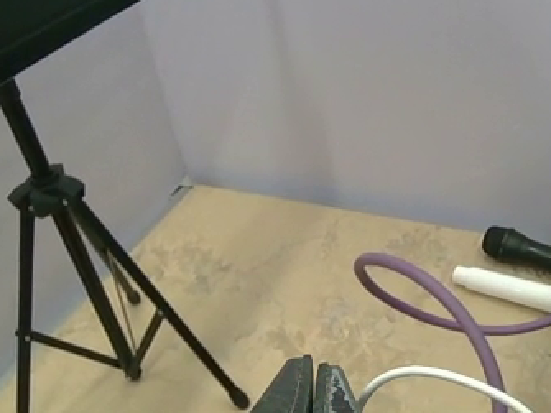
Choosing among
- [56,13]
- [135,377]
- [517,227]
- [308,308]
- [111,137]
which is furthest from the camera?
[111,137]

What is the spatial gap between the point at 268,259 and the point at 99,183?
28.0cm

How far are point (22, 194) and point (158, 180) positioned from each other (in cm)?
50.5

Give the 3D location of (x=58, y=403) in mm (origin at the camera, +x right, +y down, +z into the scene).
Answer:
(-264, 242, 794)

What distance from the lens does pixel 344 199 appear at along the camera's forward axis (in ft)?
3.456

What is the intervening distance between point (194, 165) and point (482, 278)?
1.872 feet

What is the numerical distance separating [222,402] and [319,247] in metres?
0.297

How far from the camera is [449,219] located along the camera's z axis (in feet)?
3.195

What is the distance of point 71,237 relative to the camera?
0.658 metres

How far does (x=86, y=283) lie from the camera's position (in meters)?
0.702

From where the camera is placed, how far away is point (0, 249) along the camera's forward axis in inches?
33.90

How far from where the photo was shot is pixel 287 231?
100.7 cm

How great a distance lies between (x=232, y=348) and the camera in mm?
824

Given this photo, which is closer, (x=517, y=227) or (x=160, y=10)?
(x=517, y=227)

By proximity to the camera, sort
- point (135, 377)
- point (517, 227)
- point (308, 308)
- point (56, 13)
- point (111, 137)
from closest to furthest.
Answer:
point (56, 13) < point (135, 377) < point (308, 308) < point (517, 227) < point (111, 137)

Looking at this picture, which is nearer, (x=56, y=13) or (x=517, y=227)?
(x=56, y=13)

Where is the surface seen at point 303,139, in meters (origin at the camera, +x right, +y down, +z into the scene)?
(0.046, -0.104, 1.024)

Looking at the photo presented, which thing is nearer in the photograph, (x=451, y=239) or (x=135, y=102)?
(x=451, y=239)

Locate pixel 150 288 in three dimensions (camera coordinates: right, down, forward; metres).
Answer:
(-0.127, 0.086, 0.675)

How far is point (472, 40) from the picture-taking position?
80.4cm

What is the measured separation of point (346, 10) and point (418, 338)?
17.27 inches

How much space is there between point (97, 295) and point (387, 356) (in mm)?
345

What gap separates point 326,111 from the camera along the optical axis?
97.2 cm
